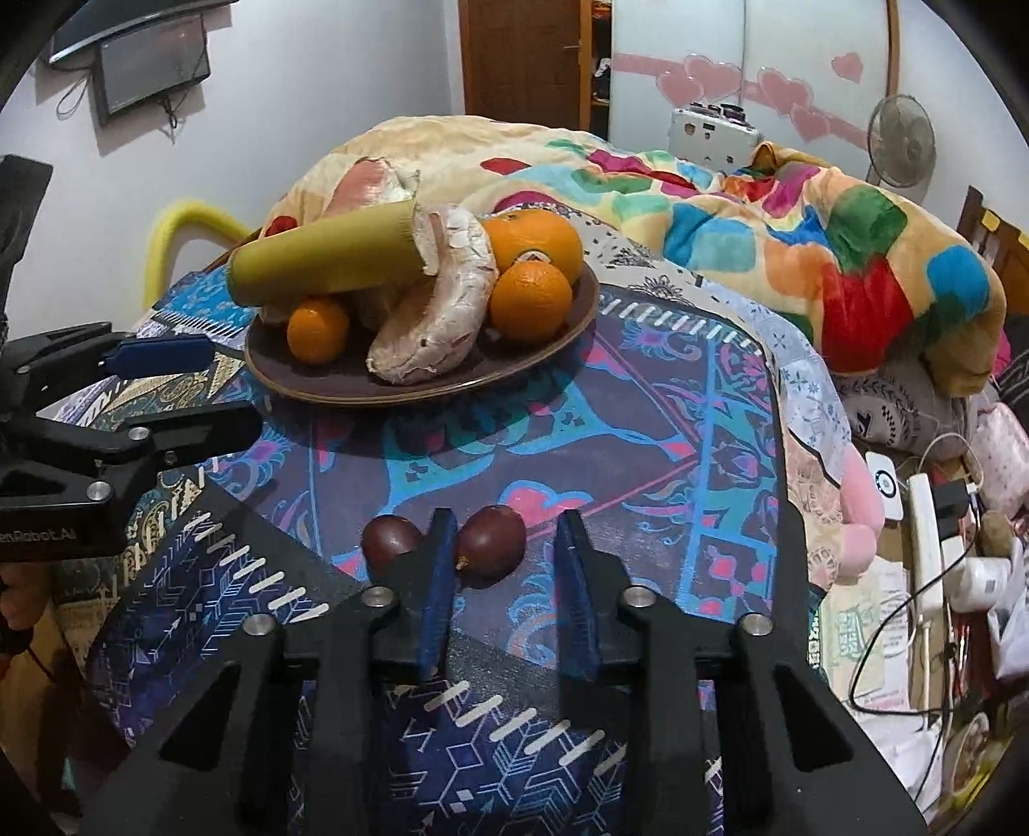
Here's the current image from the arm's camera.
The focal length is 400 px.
- Looking at the orange at (x=530, y=303), how wide is it in mm? Answer in JSON.
- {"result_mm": 32}
- What's the depth to the orange at (x=530, y=303) in mm? Answer in JSON.
- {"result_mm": 154}
